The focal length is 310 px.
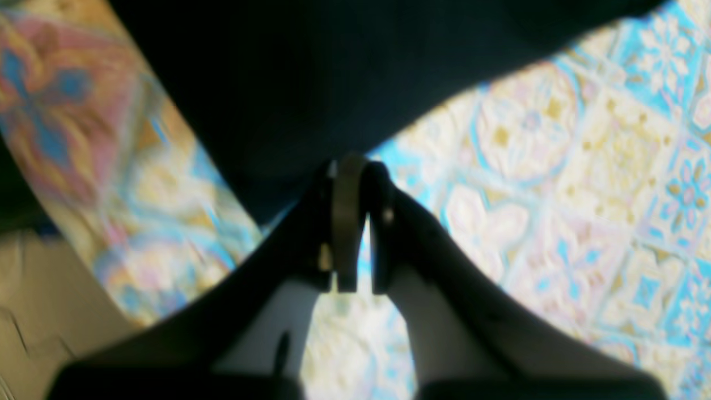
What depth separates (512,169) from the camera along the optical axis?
0.712 ft

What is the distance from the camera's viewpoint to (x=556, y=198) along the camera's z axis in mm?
229

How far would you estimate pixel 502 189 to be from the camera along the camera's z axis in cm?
21.8

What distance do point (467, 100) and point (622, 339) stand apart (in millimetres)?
263

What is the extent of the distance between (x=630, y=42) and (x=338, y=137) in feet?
0.725

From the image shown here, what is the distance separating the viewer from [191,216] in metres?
0.180

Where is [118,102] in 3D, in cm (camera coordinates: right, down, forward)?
(-12.3, -5.0, 16.1)

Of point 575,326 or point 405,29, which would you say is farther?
point 575,326

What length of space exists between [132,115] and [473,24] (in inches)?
7.94

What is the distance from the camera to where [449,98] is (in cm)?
19.7

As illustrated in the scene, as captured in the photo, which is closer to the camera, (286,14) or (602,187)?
(286,14)

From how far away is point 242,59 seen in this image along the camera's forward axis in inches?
6.62

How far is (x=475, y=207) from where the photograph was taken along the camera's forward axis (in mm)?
217

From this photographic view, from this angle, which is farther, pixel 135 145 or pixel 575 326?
pixel 575 326

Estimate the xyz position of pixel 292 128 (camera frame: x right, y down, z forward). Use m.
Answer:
(-0.037, -0.041, 0.181)

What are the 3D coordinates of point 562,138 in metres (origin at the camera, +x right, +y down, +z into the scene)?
(0.148, -0.044, 0.220)

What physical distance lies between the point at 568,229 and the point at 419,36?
0.598 ft

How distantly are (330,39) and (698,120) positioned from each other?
30.1 cm

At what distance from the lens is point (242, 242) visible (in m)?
0.189

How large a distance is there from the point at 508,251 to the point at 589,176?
84 millimetres

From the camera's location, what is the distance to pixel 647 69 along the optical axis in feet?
0.736
